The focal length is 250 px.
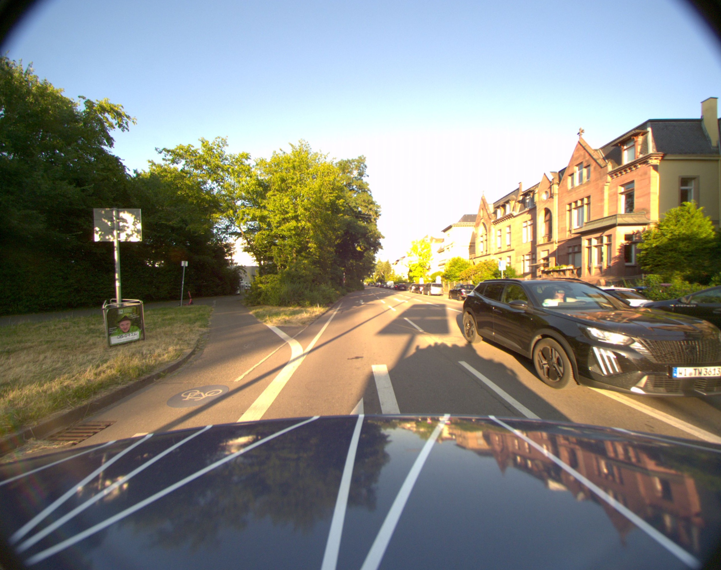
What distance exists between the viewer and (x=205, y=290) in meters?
27.0

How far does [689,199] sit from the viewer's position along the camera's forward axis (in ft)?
59.1

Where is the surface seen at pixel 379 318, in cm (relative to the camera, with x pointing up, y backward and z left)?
(-141, -1171, -81)

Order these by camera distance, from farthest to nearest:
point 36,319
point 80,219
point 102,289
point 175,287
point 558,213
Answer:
point 558,213 > point 175,287 > point 102,289 > point 80,219 > point 36,319

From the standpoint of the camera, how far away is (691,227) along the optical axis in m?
14.1

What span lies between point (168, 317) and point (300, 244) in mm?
9977

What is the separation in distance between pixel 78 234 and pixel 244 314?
9.94 metres

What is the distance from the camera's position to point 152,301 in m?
19.9

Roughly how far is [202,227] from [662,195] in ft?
104

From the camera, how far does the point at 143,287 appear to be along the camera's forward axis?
18525mm

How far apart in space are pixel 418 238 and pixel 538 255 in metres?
43.7

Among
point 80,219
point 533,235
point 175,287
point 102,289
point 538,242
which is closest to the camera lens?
point 80,219

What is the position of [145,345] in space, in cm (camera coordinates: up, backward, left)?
(-145, -642, 549)

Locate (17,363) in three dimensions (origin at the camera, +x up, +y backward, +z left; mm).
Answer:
(-1496, -5018, 6835)

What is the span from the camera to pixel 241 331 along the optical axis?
8976 mm

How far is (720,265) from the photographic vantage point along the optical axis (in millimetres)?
14247

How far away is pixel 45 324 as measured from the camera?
31.0 ft

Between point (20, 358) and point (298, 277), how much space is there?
1184 cm

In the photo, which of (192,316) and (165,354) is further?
(192,316)

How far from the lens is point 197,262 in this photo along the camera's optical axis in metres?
21.9

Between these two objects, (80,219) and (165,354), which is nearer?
(165,354)

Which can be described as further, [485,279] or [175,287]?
[485,279]

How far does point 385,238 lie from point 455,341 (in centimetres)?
2420
